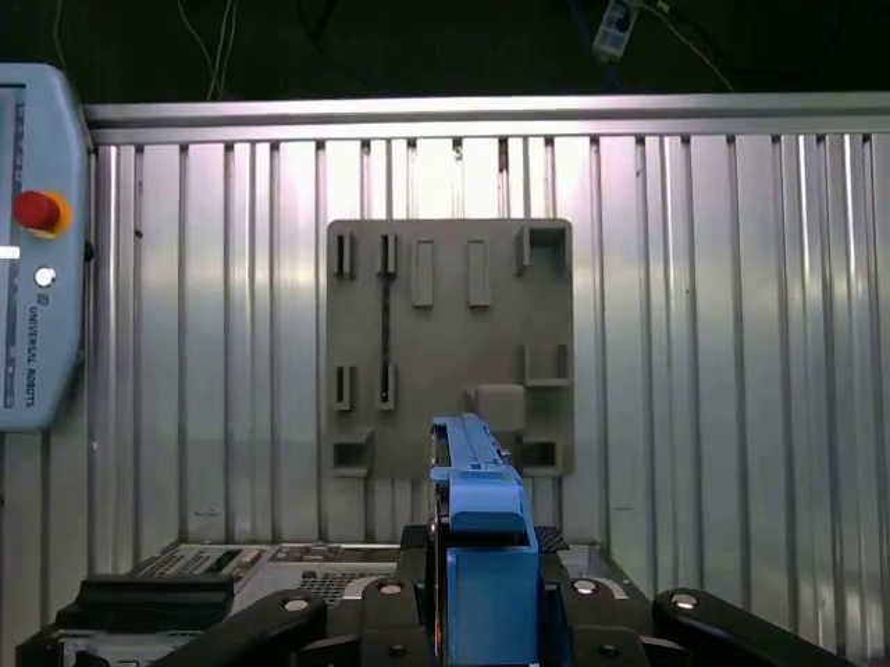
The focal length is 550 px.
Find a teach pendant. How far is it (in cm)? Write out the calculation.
Pixel: (35, 252)
Edge pixels: (45, 64), (45, 428)
Apparent size = 428 - 64 = 364 px
Actual size: about 29.5 cm
Distance = focal length * actual size / apparent size = 550 * 29.5 / 364 = 44.6 cm
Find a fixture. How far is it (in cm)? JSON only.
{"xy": [445, 349], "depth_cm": 46.4}
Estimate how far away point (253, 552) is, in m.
0.436
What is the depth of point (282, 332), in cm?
47.5
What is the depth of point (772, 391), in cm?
47.2
